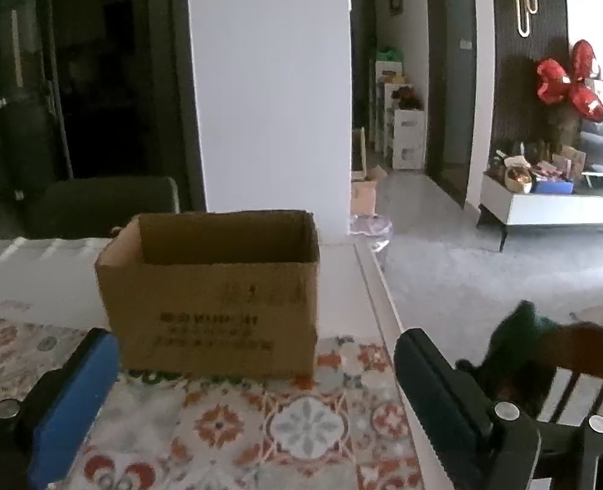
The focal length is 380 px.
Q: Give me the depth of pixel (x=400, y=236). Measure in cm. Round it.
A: I'd estimate 233 centimetres.
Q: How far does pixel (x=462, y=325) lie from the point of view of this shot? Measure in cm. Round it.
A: Approximately 157 centimetres.
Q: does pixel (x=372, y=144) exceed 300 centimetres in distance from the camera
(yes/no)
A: yes
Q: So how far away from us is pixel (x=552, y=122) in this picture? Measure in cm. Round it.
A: Estimated at 203 centimetres.
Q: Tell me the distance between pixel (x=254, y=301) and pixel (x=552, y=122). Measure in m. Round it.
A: It comes to 2.58 metres.
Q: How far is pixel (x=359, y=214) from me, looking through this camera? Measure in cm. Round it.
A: Around 197 centimetres.
